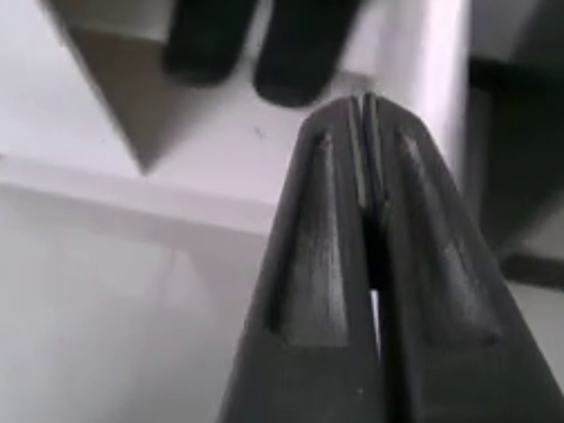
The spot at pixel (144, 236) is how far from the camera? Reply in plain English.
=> The camera is 104.6 centimeters from the spot at pixel (144, 236).
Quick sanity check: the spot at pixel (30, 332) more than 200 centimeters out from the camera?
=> No.
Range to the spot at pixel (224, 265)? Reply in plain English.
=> It's 103.9 centimeters away.
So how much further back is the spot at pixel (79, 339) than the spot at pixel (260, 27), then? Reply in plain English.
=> The spot at pixel (79, 339) is 28.4 centimeters farther back.
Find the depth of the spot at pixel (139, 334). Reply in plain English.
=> Close to 103.0 centimeters.
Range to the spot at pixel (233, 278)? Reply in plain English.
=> Depth: 103.8 centimeters.
